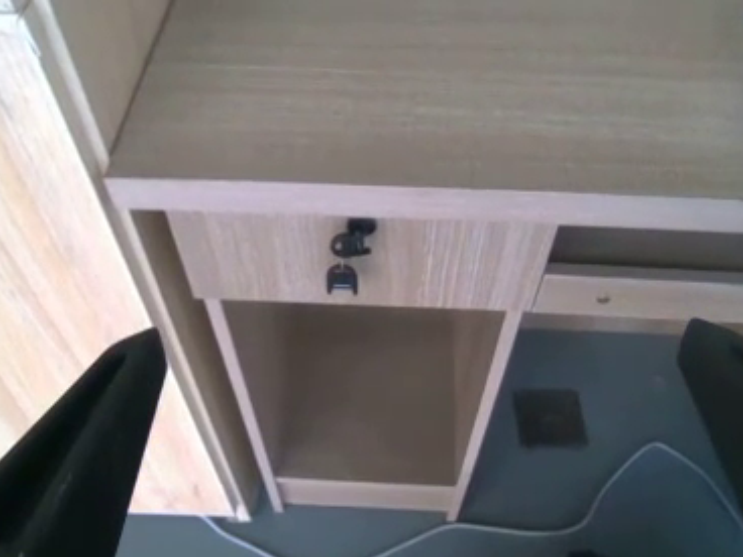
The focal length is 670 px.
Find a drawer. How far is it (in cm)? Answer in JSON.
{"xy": [467, 265], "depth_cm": 49.2}
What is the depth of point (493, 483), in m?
1.012
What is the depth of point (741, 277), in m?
0.503
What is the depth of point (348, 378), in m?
0.979
